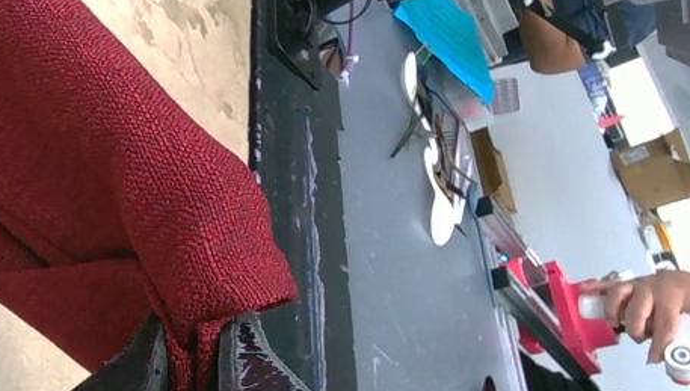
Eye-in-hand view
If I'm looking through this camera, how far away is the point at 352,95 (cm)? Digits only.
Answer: 65.3
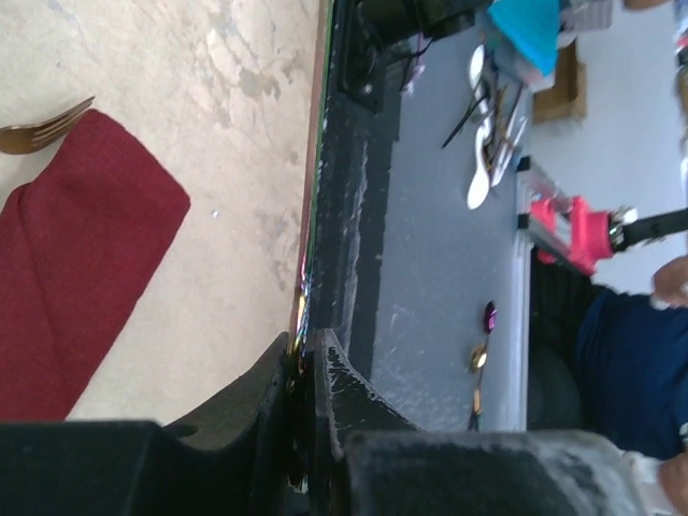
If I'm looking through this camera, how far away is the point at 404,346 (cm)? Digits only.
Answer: 54.2
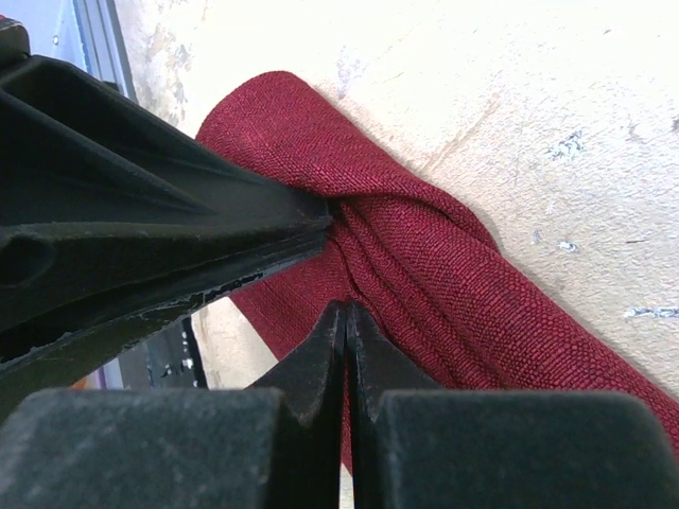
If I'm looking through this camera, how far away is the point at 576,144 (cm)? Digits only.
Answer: 10.3
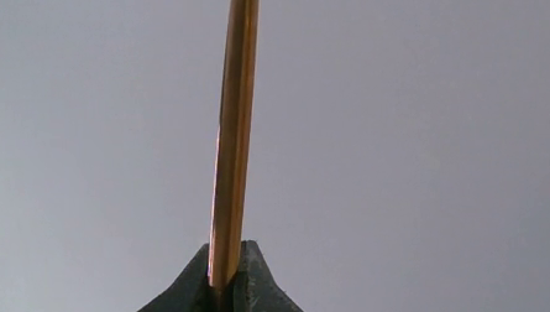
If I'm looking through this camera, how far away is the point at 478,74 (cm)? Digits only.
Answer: 61.9
